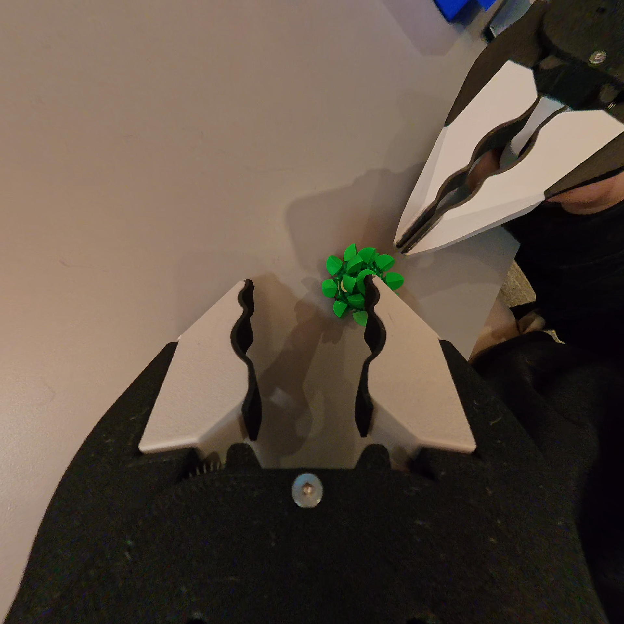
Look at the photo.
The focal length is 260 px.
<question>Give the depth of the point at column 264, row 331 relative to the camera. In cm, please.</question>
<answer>15.6 centimeters</answer>
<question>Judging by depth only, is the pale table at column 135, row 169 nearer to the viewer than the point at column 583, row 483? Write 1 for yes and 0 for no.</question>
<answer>1</answer>
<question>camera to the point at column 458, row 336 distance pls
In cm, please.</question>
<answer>22.6 centimeters</answer>
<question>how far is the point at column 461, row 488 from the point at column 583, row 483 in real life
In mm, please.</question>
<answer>194 millimeters</answer>
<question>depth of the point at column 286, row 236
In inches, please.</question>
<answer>6.6 inches</answer>
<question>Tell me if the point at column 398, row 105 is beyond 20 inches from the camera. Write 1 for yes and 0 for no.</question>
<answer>0</answer>
